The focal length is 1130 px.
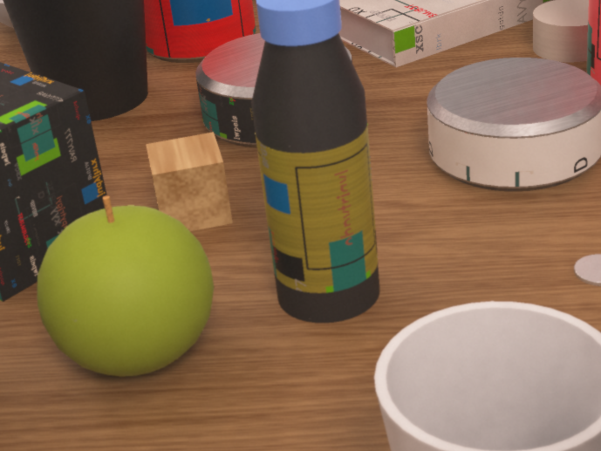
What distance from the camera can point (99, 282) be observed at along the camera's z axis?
40.3cm

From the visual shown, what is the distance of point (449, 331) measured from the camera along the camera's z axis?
32.5 centimetres

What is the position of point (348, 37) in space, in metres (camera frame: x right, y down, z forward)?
(0.030, -0.118, 0.709)

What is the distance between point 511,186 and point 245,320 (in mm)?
147

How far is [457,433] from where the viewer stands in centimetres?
33.9

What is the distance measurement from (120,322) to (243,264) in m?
0.106

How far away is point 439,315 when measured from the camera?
32.3 centimetres

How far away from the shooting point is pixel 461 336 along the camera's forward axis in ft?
1.072

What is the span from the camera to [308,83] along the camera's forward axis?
407 mm

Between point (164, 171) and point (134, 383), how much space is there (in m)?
0.116

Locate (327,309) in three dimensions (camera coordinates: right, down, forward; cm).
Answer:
(1.1, 3.4, 45.3)

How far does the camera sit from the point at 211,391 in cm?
42.6

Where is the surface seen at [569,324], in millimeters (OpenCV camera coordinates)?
(75, 28, 314)

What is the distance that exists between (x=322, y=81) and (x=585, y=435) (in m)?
0.179

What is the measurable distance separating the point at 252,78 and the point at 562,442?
0.351 m

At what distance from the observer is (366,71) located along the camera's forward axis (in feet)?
2.190

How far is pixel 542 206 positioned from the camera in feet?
1.697
